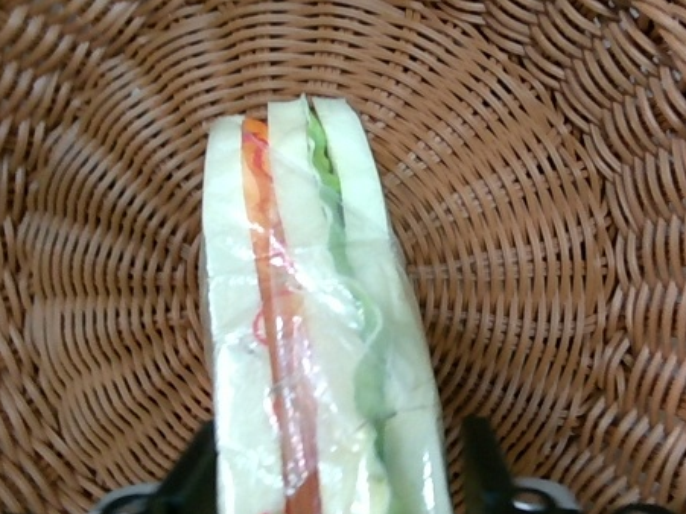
Operator: What's the distance from my viewpoint to the spot at pixel column 181, row 367?
Robot: 226mm.
Operator: Need depth of the spot at pixel column 5, row 458 from the camera.
Robot: 223mm.
Operator: Would the sandwich located at column 312, row 339 be farther from the viewpoint than the spot at pixel column 607, row 3? (yes/no)
Robot: No.
Operator: Please give distance of the spot at pixel column 607, row 3 from the sandwich located at column 312, row 339.
Robot: 124mm.
Operator: Give me the depth of the spot at pixel column 142, row 479.
Robot: 232mm.
Operator: How far away does the spot at pixel column 174, row 5 sit from the point where this was shot?
Robot: 208mm.
Operator: 400mm: is the spot at pixel column 429, row 304 farther than that from the camera? (yes/no)
Robot: No.
Operator: I'm checking: the spot at pixel column 63, row 400 further than 130mm from the camera? (yes/no)
Robot: Yes.
